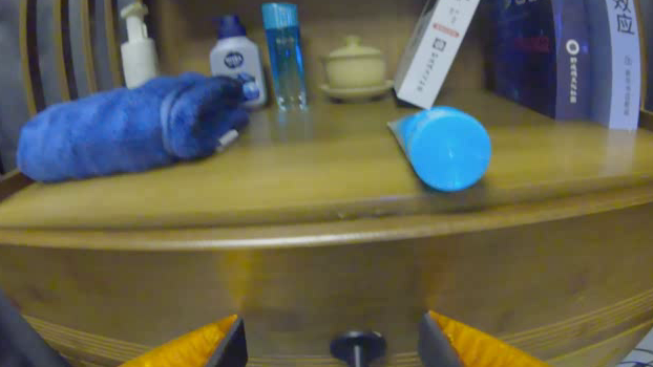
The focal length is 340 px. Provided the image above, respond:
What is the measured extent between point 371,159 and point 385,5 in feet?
1.172

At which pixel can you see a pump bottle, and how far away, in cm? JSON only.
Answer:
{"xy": [138, 48], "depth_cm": 34.3}

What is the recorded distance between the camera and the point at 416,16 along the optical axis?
1.360 ft

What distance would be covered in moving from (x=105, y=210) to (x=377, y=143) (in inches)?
6.32

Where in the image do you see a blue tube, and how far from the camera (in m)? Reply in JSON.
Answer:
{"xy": [444, 148], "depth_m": 0.123}

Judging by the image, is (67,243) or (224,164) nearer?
(67,243)

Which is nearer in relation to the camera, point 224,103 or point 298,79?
point 224,103

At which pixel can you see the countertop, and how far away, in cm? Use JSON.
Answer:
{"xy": [330, 180], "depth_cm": 15.6}

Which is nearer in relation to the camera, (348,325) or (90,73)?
(348,325)

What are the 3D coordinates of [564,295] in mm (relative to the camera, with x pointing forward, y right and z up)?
(139, 124, -66)

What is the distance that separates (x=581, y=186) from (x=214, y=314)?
7.21 inches

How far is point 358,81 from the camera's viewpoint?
1.149 feet

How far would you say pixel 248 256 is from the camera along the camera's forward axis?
0.131 m

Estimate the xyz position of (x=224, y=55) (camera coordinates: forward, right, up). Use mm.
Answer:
(373, -123, 177)

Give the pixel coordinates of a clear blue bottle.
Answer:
(285, 56)

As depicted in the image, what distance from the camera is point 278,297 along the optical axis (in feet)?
0.453

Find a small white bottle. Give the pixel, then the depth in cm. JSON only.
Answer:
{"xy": [237, 60], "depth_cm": 37.7}

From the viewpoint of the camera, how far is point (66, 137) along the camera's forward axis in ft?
0.614

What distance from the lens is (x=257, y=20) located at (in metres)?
0.421

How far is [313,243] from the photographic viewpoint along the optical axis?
5.02 inches

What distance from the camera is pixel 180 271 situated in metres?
0.136

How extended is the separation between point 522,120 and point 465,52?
0.228 metres

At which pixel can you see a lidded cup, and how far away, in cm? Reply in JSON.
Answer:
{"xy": [354, 65], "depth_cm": 34.2}
